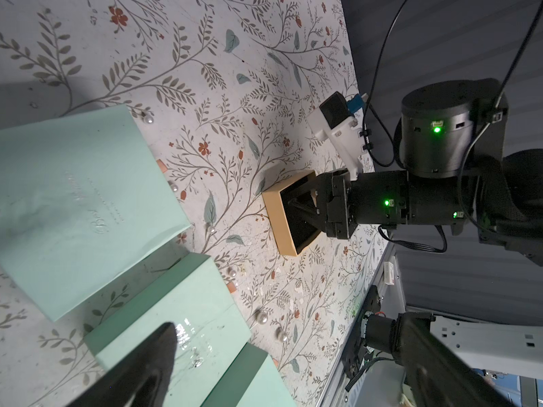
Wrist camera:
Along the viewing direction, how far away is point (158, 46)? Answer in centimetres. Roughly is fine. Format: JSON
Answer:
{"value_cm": 21}
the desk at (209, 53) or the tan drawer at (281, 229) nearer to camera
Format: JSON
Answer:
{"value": "desk"}
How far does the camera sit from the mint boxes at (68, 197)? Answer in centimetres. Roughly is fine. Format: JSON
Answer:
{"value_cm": 14}
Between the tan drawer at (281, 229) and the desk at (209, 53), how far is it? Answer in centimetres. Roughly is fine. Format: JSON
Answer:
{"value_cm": 21}
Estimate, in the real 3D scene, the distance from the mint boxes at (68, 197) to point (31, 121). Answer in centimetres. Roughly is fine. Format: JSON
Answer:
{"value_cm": 6}
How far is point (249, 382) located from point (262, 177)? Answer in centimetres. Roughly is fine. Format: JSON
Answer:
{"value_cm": 21}
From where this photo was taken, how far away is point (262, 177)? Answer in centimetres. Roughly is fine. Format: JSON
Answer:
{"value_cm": 30}
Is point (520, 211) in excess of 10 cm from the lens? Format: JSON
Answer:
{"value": true}
